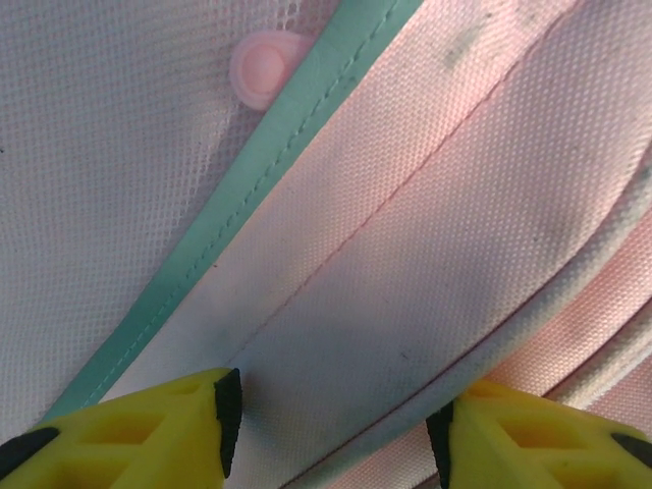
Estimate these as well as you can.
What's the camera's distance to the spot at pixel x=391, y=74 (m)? 0.074 metres
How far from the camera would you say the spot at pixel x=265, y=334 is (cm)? 9.5 centimetres
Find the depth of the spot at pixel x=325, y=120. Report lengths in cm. 7.9 centimetres
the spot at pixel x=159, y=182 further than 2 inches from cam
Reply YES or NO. YES
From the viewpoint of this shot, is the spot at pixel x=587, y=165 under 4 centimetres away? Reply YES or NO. NO
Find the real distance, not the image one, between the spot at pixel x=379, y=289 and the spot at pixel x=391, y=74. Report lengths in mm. 42 millimetres
